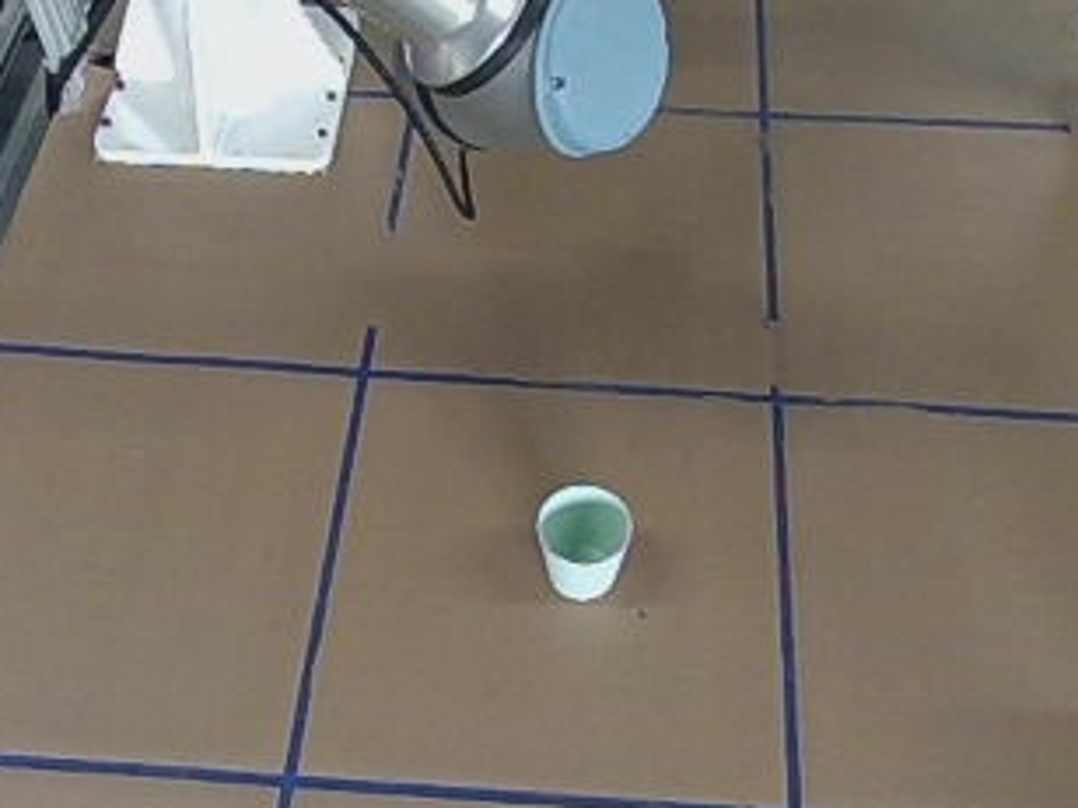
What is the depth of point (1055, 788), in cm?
102.0
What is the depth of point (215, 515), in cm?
116.0
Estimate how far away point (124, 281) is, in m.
1.315
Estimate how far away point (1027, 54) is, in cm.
152.6
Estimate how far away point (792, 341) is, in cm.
127.5
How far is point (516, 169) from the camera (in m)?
1.411
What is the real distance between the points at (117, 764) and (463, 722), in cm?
27.7
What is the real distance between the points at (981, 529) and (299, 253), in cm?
72.3
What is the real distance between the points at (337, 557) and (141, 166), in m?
0.546
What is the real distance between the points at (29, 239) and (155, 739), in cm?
58.6
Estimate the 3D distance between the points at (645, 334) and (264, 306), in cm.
38.3
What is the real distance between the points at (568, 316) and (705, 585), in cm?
32.2
